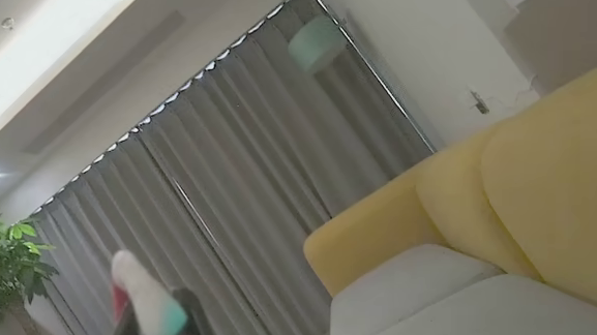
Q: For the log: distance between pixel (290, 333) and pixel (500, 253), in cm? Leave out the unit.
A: 224.0
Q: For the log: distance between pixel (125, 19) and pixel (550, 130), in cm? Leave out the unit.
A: 276.8
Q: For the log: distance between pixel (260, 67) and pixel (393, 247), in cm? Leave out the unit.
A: 169.8
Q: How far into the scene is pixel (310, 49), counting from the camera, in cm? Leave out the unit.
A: 323.5
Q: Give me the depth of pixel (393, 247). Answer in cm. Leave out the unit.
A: 271.5
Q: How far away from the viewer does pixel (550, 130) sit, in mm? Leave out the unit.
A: 973
